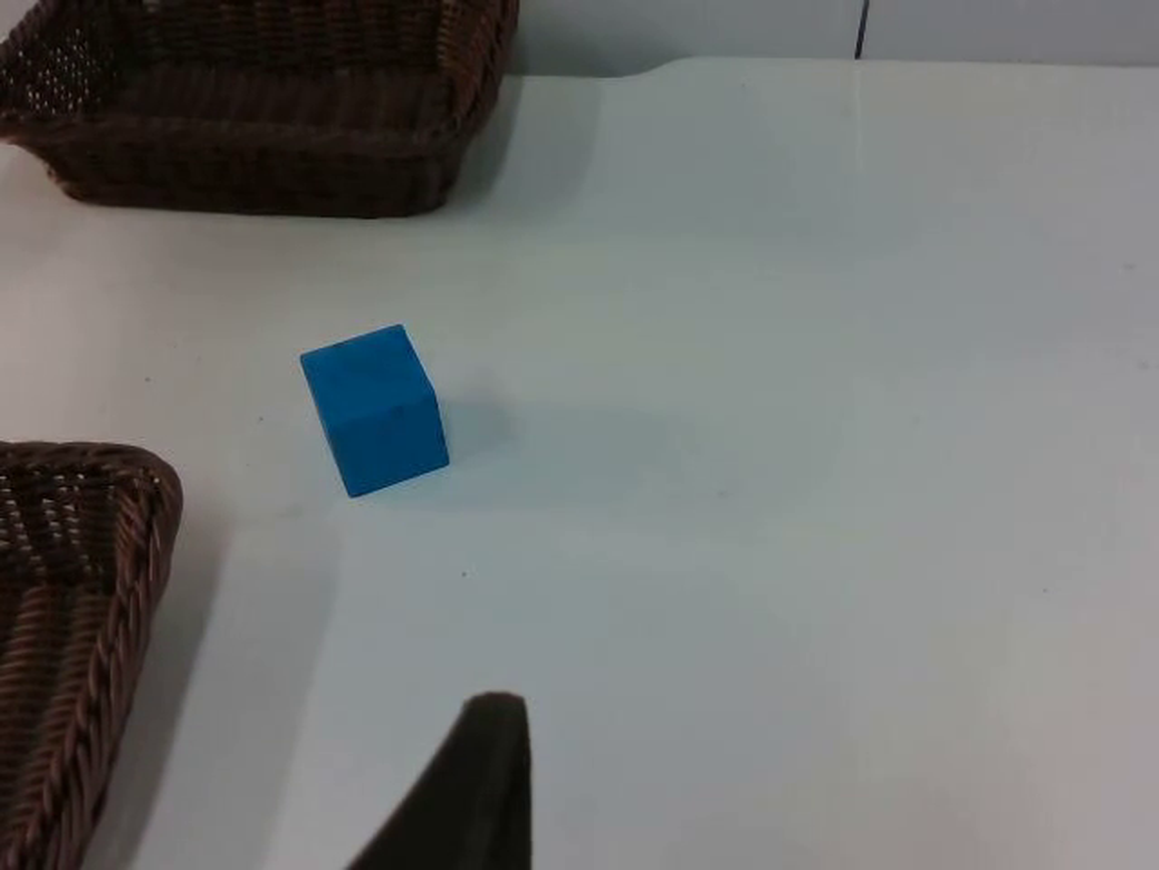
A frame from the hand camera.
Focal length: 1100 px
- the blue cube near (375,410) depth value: 47.1 centimetres.
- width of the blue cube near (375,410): 5.0 centimetres.
